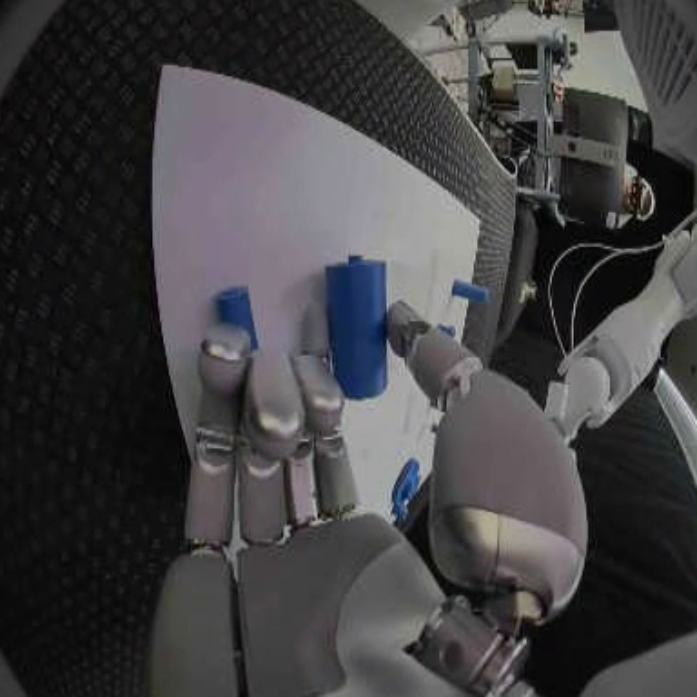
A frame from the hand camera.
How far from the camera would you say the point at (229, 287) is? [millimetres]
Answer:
102 mm
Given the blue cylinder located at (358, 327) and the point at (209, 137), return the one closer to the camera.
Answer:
the point at (209, 137)
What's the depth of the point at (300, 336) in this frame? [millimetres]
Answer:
137 mm
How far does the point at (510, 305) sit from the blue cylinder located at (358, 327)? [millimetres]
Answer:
1485 mm
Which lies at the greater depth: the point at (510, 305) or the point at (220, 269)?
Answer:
the point at (510, 305)
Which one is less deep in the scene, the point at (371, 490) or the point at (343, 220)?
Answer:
the point at (343, 220)
